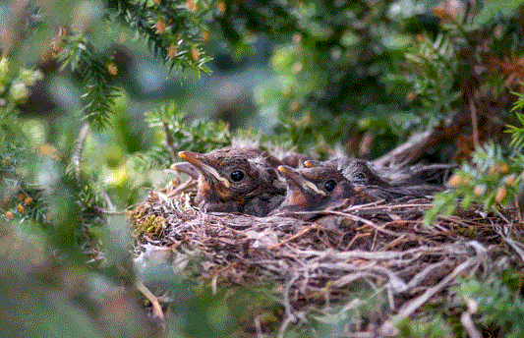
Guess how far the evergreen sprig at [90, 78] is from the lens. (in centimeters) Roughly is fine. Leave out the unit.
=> 34
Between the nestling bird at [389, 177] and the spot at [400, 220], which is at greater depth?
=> nestling bird at [389, 177]
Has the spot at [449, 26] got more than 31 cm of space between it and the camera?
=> yes
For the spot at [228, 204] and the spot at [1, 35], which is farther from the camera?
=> spot at [228, 204]
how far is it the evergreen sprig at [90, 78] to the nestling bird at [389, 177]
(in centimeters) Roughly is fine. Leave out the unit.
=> 19
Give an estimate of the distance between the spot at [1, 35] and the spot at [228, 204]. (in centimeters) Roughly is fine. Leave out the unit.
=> 15
